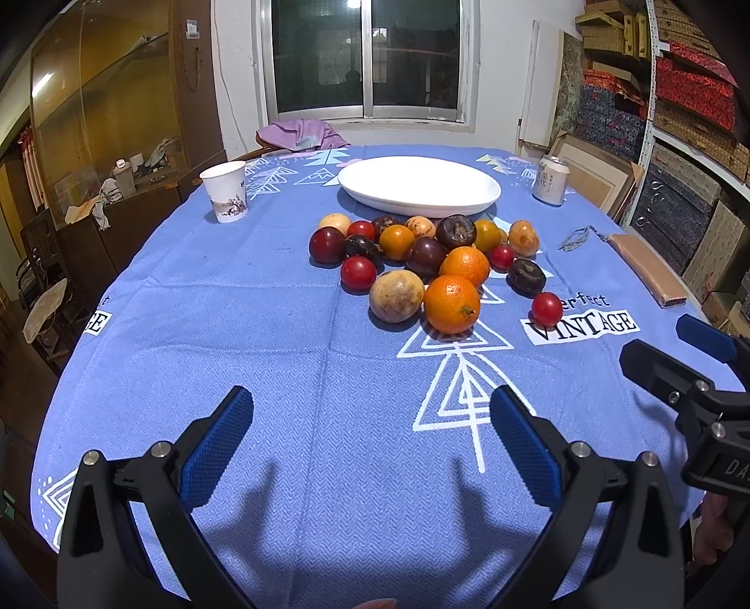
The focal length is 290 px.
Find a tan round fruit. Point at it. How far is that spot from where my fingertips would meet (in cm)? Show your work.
Where the fingertips would meet: at (369, 384), depth ≈ 13.1 cm
Tan round fruit: at (397, 293), depth ≈ 21.7 cm
Forward = object depth - fingertip depth = 21.7 - 13.1 = 8.6 cm
Right of the fingertips ≈ 2.0 cm
Down from the fingertips ≈ -4.7 cm
Straight-line distance = √(forward² + right² + down²) = √(8.6² + 2.0² + (-4.7)²) = 10.0 cm
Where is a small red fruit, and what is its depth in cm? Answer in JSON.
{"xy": [501, 256], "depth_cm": 28.1}
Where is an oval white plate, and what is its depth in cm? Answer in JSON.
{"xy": [394, 184], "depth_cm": 45.6}
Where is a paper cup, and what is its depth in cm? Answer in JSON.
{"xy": [225, 180], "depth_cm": 34.4}
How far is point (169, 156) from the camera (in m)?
0.968
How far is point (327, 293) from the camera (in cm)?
26.6
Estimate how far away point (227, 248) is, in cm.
33.0
